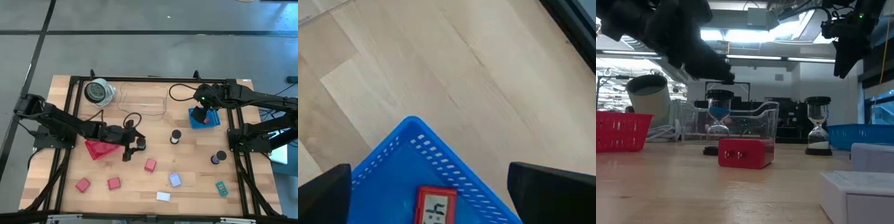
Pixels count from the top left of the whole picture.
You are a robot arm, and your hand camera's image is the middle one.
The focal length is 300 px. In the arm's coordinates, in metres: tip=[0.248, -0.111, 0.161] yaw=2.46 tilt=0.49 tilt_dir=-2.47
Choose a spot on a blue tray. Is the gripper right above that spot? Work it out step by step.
Blue tray: pixel (388, 146)
Spot straight below the gripper: (396, 169)
Offset right in the picture ≈ -0.011 m
Offset up in the picture ≈ 0.018 m
Picture right, in the arm's axes = (cos(yaw), sin(yaw)) = (cos(2.46), sin(2.46)) = (-0.777, 0.630)
Picture up, in the arm's axes = (-sin(yaw), cos(yaw)) = (-0.630, -0.777)
Move = offset right · picture right + offset up · picture up = -0.011 · (-0.777, 0.630) + 0.018 · (-0.630, -0.777) = (-0.003, -0.021) m
Goal = tip + move = (0.248, -0.111) + (-0.003, -0.021) = (0.245, -0.132) m
Length of the move = √((-0.003)² + (-0.021)²) = 0.021 m
Lined up (within 0.02 m)? 0.021 ≥ 0.02, so no
